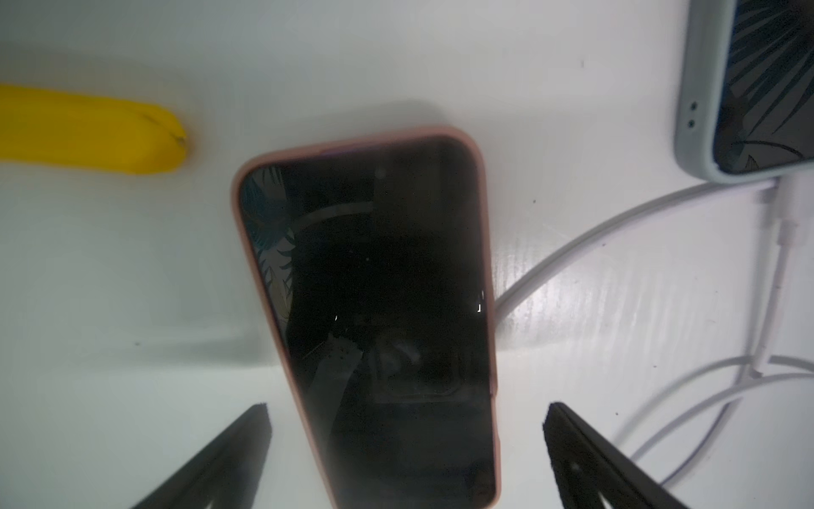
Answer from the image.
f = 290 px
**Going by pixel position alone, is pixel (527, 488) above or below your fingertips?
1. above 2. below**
2. below

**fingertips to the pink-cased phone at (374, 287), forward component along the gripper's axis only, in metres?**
0.017 metres

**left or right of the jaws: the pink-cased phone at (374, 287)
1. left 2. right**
1. left

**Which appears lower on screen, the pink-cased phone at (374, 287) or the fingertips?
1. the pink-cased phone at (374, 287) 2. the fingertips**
2. the fingertips

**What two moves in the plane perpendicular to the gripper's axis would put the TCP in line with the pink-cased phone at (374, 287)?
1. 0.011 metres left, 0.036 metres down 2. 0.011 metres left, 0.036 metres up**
2. 0.011 metres left, 0.036 metres up

